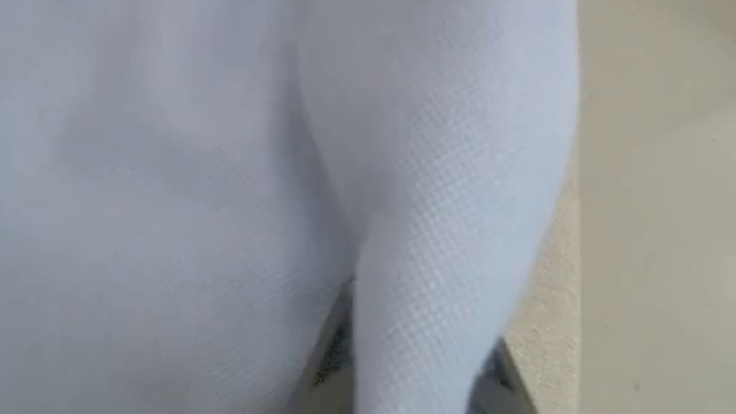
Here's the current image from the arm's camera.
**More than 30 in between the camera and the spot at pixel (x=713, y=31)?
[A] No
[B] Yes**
B

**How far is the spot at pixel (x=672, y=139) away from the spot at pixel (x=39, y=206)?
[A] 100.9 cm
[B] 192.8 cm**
A

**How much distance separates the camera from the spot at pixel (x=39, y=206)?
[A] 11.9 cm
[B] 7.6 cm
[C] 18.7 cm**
A

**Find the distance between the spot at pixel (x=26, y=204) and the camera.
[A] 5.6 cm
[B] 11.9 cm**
B

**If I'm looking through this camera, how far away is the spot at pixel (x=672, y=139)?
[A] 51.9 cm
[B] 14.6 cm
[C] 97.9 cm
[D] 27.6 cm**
C

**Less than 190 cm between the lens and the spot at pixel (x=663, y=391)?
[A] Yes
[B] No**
A

